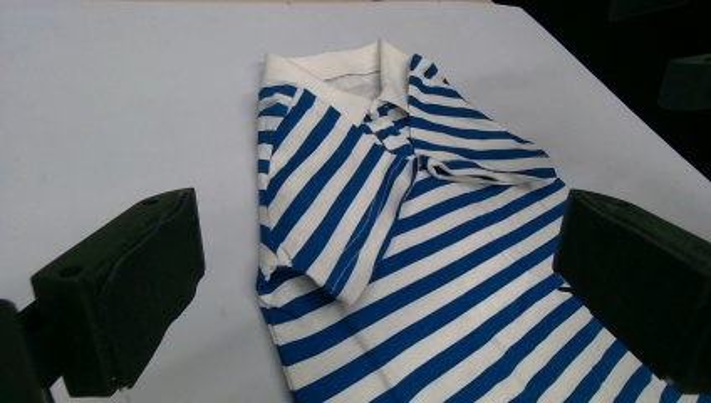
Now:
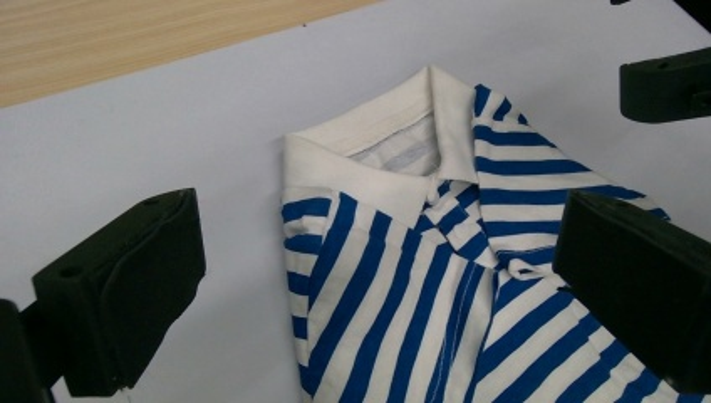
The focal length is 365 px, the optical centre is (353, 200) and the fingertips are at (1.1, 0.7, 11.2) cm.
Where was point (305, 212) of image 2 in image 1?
[276, 91]
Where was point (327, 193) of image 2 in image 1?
[295, 84]
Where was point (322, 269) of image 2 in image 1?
[285, 128]
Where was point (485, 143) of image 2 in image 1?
[416, 89]
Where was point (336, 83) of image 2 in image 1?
[308, 40]
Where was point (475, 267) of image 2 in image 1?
[401, 160]
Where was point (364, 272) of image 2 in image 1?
[316, 136]
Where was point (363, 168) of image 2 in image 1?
[323, 83]
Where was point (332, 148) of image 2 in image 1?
[301, 72]
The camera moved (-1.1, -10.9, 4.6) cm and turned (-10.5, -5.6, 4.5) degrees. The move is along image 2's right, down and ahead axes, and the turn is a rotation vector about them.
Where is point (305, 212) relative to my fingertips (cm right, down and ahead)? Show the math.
Same point in image 1: (276, 91)
Lens distortion: small
With the camera's turn undone = (276, 91) rotated by (10.5, 5.6, -4.5) degrees = (297, 21)
Parallax in y = 21 − 212 = -191 px
Pixels from centre = 21 − 200 = -179 px
Depth = (focal length × move down − pixels from centre × move ahead) ÷ parallax = (365 × (-10.9) − (-179) × 4.6) ÷ (-191) = (-3978.5 − (-823.4)) ÷ (-191) = -3155.1 ÷ (-191) = 16.5 cm
Right of the camera = (x − centre x) × depth ÷ focal length = (305 − 353) × 16.5 ÷ 365 = -2.2 cm
Down from the camera = (y − centre y) × depth ÷ focal length = (212 − 200) × 16.5 ÷ 365 = 0.5 cm
Offset = (right, down, depth) − fingertips = (-2.2, 0.5, 16.5) − (1.1, 0.7, 11.2) = (-3.3, -0.2, 5.3) cm
If I closed now, would that point be between the fingertips? no
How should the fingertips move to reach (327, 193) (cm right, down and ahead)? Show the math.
Same point in image 1: (295, 84)
Lens distortion: small
With the camera's turn undone = (295, 84) rotated by (10.5, 5.6, -4.5) degrees = (316, 11)
Parallax in y = 11 − 193 = -182 px
Pixels from centre = 11 − 200 = -189 px
Depth = (focal length × move down − pixels from centre × move ahead) ÷ parallax = (365 × (-10.9) − (-189) × 4.6) ÷ (-182) = (-3978.5 − (-869.4)) ÷ (-182) = -3109.1 ÷ (-182) = 17.1 cm
Right of the camera = (x − centre x) × depth ÷ focal length = (327 − 353) × 17.1 ÷ 365 = -1.2 cm
Down from the camera = (y − centre y) × depth ÷ focal length = (193 − 200) × 17.1 ÷ 365 = -0.3 cm
Offset = (right, down, depth) − fingertips = (-1.2, -0.3, 17.1) − (1.1, 0.7, 11.2) = (-2.3, -1.0, 5.9) cm
If I closed now, would that point be between the fingertips? no
